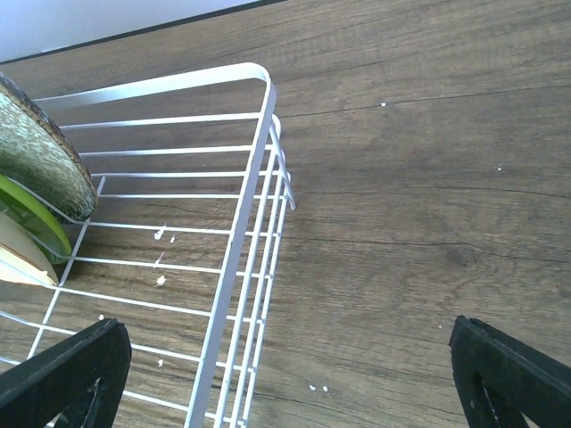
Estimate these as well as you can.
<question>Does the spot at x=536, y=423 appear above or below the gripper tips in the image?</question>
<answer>below</answer>
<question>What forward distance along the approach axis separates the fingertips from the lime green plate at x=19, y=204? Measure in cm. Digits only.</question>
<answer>16.8</answer>
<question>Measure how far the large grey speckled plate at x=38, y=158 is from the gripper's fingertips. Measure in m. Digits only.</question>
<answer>0.263</answer>
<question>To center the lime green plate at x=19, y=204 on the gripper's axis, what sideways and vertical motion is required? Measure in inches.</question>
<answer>left by 8.1, down by 1.3</answer>
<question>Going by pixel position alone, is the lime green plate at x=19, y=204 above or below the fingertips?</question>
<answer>above</answer>
